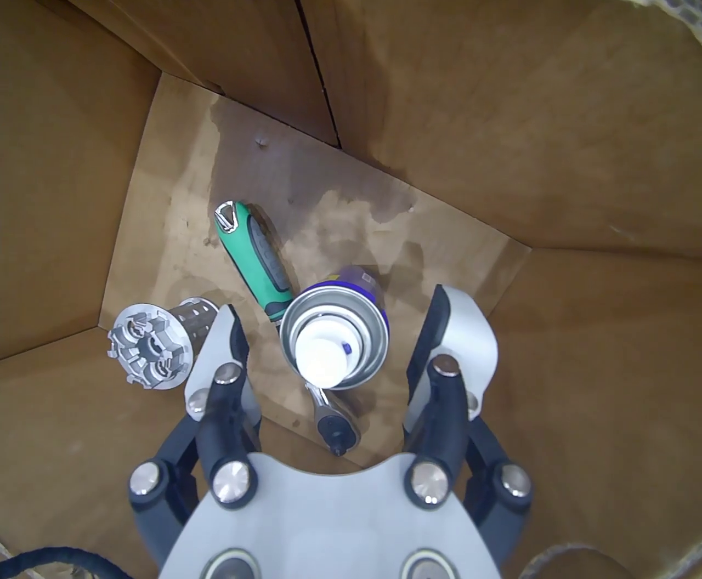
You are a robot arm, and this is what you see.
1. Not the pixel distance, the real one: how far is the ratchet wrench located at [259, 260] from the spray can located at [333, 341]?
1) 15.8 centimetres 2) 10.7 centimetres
2) 10.7 centimetres
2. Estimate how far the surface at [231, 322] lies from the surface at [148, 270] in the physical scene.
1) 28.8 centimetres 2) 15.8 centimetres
2) 15.8 centimetres
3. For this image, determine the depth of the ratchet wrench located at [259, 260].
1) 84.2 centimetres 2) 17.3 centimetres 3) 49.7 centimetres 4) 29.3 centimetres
2) 17.3 centimetres
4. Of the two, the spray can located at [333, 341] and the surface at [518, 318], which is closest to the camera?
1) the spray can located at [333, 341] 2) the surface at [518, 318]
1) the spray can located at [333, 341]
